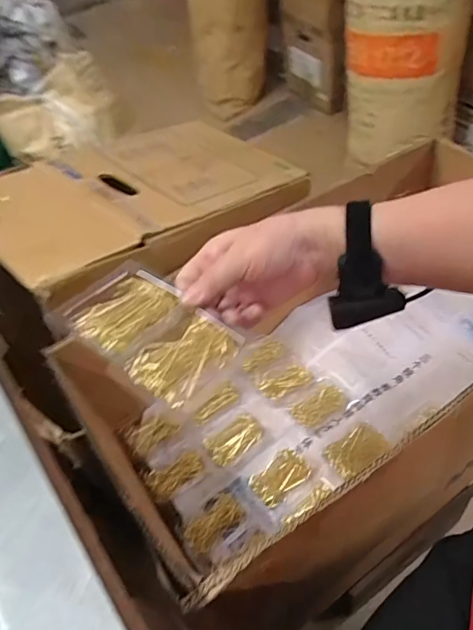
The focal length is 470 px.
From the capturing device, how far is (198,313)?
38.4 centimetres

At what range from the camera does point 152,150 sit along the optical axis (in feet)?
3.02

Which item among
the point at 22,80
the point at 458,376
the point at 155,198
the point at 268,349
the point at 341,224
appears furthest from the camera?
the point at 22,80

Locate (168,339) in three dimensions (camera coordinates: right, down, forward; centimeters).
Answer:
(-4.8, 2.2, 36.7)

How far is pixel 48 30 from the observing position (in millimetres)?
1594

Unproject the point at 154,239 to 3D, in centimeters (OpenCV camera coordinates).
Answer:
(-10.3, -9.1, 69.3)

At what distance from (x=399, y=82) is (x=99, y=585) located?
1.74 meters

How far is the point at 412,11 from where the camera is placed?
59.88 inches

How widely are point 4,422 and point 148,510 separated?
0.22 meters

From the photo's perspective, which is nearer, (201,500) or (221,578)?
(221,578)

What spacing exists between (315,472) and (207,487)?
139 mm

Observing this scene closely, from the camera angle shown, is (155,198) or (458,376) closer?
(458,376)

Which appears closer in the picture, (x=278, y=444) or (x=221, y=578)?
(x=221, y=578)

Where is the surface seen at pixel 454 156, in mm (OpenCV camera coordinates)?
(319, -223, 694)

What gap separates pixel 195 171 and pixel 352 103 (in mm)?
1089

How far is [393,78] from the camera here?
162.2 cm

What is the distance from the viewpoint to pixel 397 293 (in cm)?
42.2

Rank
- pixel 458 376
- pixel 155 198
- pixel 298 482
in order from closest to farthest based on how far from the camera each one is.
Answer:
1. pixel 298 482
2. pixel 458 376
3. pixel 155 198

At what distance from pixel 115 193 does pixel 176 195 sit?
8.7 cm

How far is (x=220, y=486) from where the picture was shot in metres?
0.56

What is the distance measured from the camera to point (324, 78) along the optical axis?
2598 mm

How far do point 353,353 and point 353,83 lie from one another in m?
1.31

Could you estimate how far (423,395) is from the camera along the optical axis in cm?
58.5
